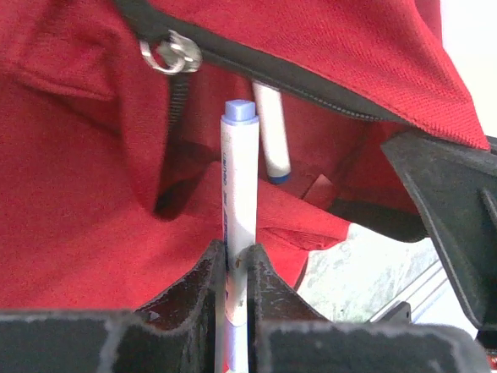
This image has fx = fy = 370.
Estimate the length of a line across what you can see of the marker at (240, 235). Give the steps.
Physical span ≈ 1.1 cm
Endpoints: (224, 235), (254, 235)
Span in the image = 254 - 224 = 30 px
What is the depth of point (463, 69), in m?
0.521
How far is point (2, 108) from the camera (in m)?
0.163
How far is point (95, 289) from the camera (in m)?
0.210
